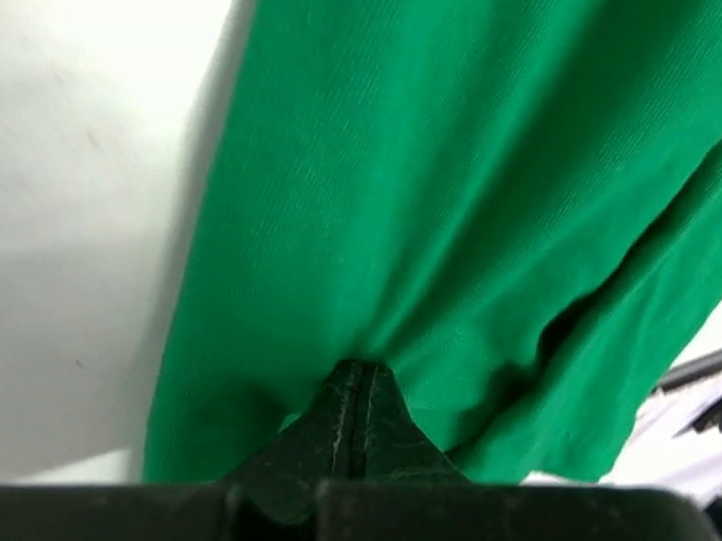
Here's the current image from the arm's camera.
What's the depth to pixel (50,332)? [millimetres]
101
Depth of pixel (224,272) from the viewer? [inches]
4.2
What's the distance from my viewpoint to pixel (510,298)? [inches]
6.0
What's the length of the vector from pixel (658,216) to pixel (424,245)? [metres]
0.081
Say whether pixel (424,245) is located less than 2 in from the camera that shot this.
No.
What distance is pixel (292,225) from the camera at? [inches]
4.2
